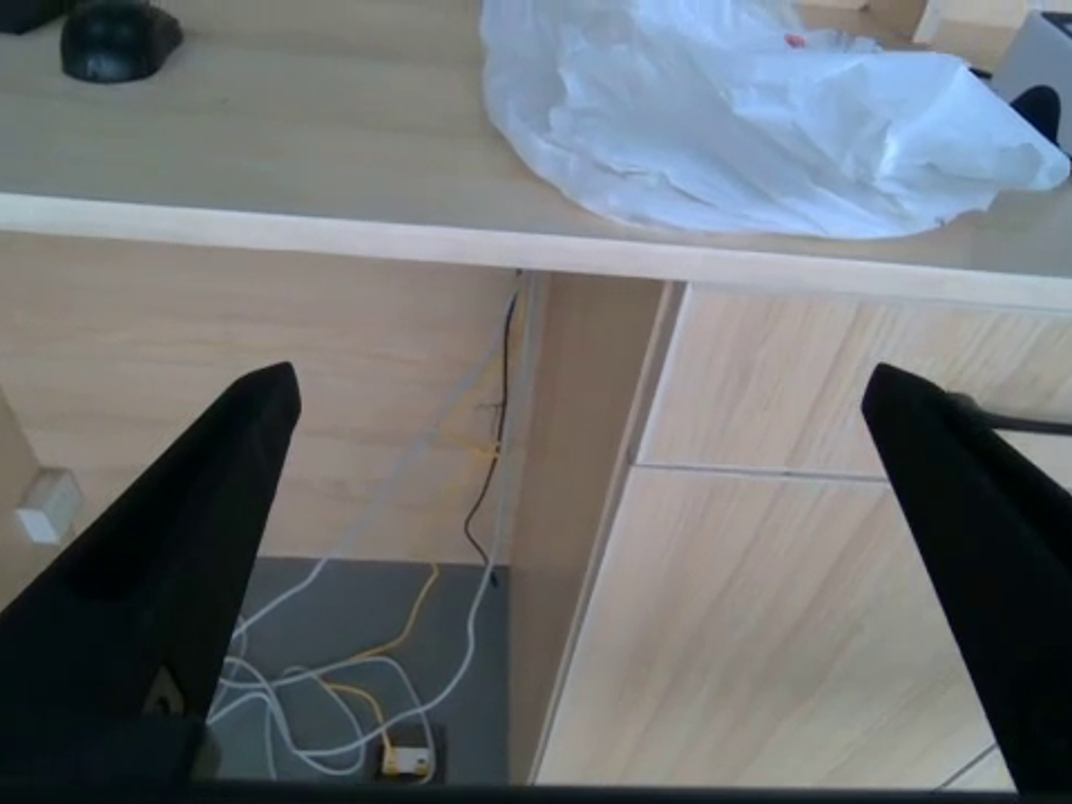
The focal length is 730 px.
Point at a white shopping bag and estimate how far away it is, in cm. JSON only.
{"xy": [758, 112], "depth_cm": 27.0}
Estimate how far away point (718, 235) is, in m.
0.326
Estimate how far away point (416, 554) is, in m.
1.237
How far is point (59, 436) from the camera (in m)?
1.020
